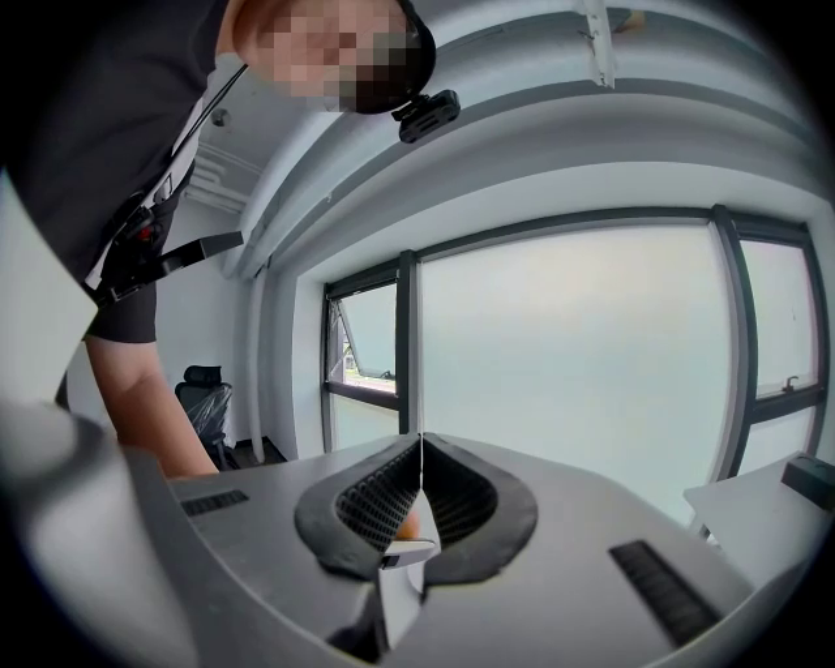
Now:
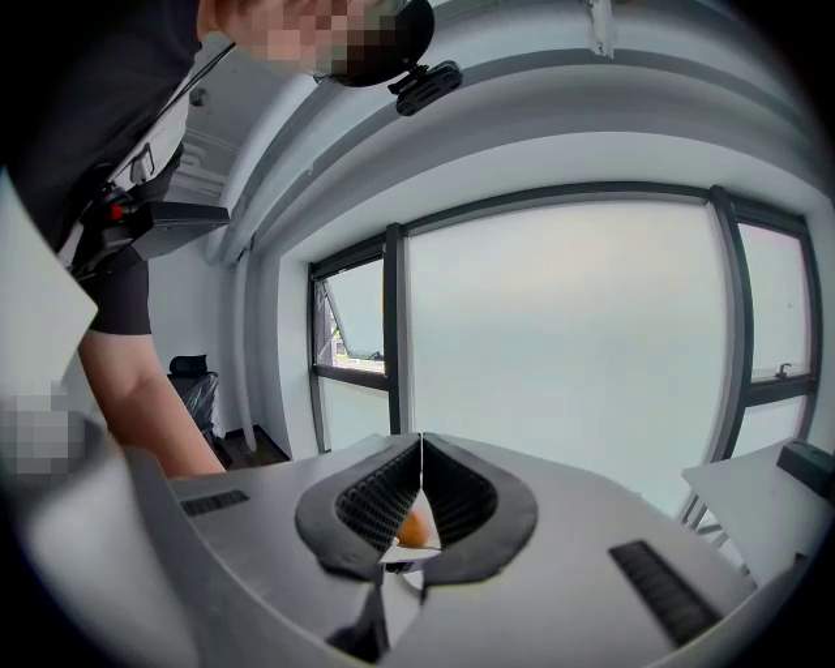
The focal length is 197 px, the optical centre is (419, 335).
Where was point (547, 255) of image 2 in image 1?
[553, 281]
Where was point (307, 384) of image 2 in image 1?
[318, 399]
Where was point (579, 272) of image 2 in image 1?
[585, 298]
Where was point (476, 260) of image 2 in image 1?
[486, 286]
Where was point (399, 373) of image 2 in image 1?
[410, 393]
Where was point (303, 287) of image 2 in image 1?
[318, 306]
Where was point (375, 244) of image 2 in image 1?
[388, 269]
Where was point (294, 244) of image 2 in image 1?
[311, 266]
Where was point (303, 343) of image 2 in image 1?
[316, 360]
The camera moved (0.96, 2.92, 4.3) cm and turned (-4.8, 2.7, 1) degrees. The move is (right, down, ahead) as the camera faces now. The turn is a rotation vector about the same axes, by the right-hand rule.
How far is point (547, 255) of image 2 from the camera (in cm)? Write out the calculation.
Match in image 1: (553, 281)
Lens distortion: too large to triangulate
Estimated depth: about 70.3 cm
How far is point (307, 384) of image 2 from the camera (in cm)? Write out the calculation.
Match in image 1: (318, 399)
Lens distortion: too large to triangulate
Estimated depth: about 146.8 cm
